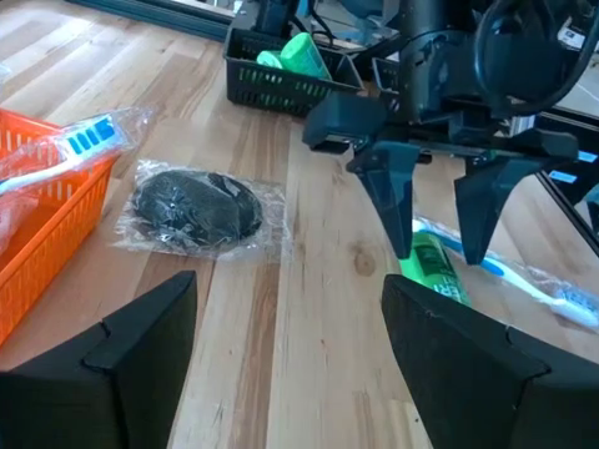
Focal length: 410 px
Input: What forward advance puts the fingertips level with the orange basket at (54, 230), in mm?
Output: 93 mm
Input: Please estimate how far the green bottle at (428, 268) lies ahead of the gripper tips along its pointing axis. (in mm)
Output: 163 mm
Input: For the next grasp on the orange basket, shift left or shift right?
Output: left
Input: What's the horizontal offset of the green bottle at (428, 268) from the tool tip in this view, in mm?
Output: 113 mm right
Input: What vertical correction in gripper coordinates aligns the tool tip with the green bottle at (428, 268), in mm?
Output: 70 mm down
